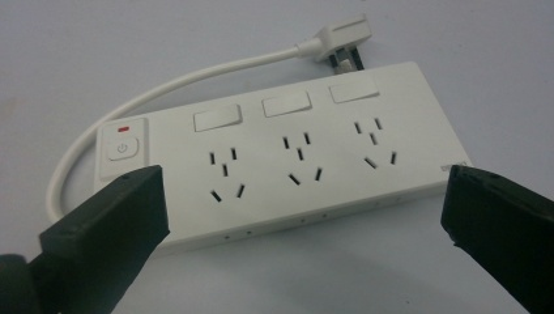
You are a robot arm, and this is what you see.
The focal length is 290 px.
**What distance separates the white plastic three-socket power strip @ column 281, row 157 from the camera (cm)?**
It's roughly 16.5 centimeters from the lens.

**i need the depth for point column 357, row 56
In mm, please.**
The camera is 211 millimeters from point column 357, row 56.

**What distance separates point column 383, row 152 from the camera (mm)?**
It's roughly 164 millimeters from the lens.

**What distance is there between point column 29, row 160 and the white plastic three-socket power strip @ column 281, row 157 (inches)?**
7.1 inches

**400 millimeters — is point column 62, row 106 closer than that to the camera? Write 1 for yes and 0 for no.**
1

